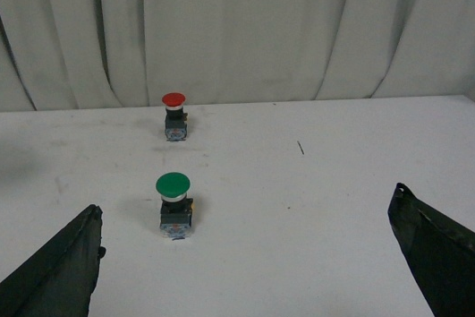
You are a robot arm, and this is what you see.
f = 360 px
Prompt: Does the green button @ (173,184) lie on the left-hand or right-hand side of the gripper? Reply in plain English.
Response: For alignment with the green button @ (173,184), the direction of travel is left.

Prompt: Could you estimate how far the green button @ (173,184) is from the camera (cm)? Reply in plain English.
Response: The distance between the lens and the green button @ (173,184) is 39.3 cm.

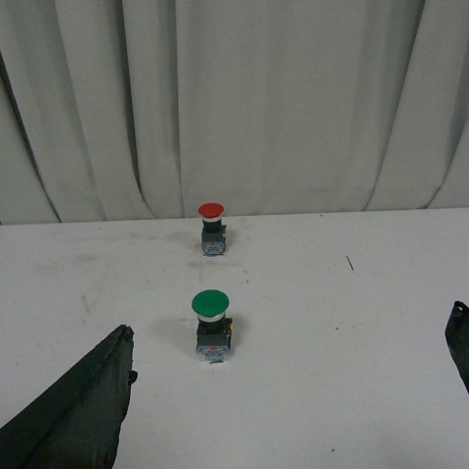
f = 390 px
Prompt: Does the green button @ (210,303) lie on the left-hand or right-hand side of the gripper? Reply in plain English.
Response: For alignment with the green button @ (210,303), the direction of travel is left.

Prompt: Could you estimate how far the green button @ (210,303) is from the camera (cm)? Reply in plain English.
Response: The distance between the lens and the green button @ (210,303) is 39.3 cm.

